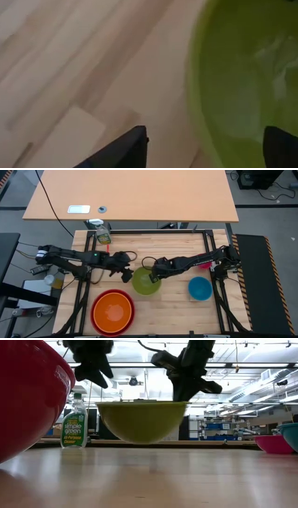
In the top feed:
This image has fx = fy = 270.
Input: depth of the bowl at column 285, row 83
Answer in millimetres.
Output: Roughly 221 millimetres.
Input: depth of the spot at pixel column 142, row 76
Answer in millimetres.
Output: Roughly 302 millimetres.
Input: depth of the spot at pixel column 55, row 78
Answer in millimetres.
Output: Roughly 296 millimetres.
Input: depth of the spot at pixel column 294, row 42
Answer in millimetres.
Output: Roughly 221 millimetres.
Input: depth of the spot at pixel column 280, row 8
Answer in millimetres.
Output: Roughly 210 millimetres.
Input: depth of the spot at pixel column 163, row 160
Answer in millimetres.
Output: Roughly 276 millimetres.
